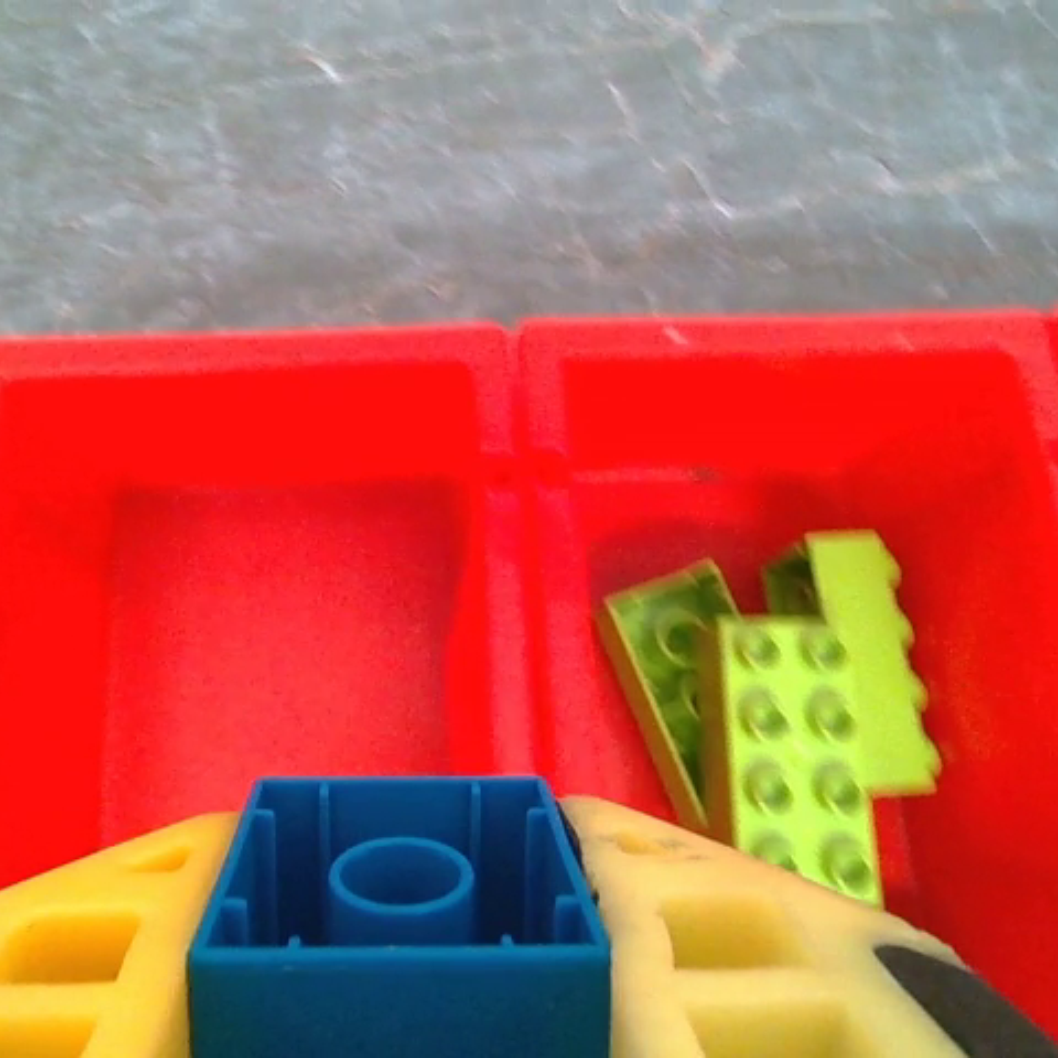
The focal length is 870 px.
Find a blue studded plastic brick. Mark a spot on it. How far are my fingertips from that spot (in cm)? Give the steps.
Where the fingertips would meet: at (414, 852), depth ≈ 9.4 cm
Blue studded plastic brick: at (393, 915), depth ≈ 7.9 cm
Ahead = object depth − fingertip depth = 7.9 − 9.4 = -1.5 cm
Right of the fingertips ≈ -0.2 cm
Down from the fingertips ≈ 0.1 cm
Straight-line distance = √(ahead² + right² + down²) = √((-1.5)² + (-0.2)² + 0.1²) = 1.5 cm
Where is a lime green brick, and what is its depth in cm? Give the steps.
Position in the image: (783, 792)
Edge pixels: (703, 770), (859, 754)
Apparent size = √((859 − 703)² + (770 − 754)²) = 157 px
Physical size ≈ 3.5 cm
Distance from the camera = focal length × physical size ÷ apparent size = 870 × 3.5 ÷ 157 = 19.4 cm
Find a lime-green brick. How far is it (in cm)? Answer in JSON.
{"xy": [651, 622], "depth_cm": 22.9}
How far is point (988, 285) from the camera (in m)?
0.282
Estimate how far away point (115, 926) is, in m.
0.071
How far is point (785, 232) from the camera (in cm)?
28.6
